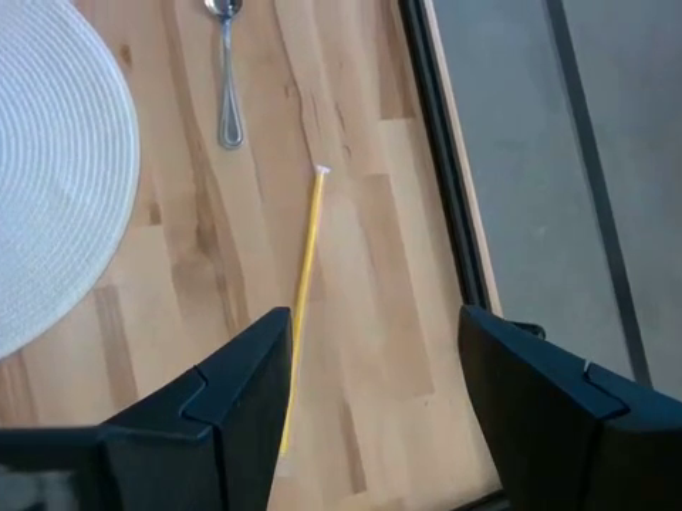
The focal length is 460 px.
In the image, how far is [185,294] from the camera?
1.311ft

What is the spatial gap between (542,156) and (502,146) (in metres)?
0.162

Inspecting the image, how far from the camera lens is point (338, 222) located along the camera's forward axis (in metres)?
0.446

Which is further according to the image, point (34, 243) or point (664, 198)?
point (664, 198)

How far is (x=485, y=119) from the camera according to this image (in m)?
1.525

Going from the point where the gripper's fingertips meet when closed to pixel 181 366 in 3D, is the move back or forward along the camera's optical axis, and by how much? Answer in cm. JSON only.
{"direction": "forward", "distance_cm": 28.3}

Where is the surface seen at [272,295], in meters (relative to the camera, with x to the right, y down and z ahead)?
(-0.063, 0.037, 0.421)

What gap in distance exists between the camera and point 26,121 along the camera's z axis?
1.231ft

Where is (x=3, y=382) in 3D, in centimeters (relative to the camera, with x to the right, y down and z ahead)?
(-26.0, 9.8, 35.4)

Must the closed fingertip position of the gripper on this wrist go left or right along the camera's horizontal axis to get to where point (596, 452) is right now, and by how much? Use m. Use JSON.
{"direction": "right", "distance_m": 0.023}

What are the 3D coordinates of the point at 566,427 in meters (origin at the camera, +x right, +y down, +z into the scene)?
(0.033, 0.025, 0.067)

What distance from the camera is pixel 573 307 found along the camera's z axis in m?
1.552

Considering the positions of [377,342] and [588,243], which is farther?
[588,243]

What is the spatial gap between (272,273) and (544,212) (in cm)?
137.2

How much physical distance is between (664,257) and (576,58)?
0.805m

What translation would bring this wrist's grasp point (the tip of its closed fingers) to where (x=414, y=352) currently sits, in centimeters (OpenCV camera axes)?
(6.1, 7.8, 34.7)

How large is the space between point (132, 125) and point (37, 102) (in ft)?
0.244

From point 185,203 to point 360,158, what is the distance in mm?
172

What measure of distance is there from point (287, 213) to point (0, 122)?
243mm

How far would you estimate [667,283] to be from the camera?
5.561ft

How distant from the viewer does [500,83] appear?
5.130ft

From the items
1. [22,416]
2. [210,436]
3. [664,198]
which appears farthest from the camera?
[664,198]

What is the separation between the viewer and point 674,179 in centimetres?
175.8

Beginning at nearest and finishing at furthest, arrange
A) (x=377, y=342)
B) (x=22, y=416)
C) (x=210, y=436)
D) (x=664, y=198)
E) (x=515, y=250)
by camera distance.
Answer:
(x=210, y=436) → (x=22, y=416) → (x=377, y=342) → (x=515, y=250) → (x=664, y=198)

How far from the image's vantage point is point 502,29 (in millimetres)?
1591

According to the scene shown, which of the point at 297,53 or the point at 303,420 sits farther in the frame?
the point at 297,53

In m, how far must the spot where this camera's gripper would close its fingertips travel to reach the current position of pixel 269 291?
0.321
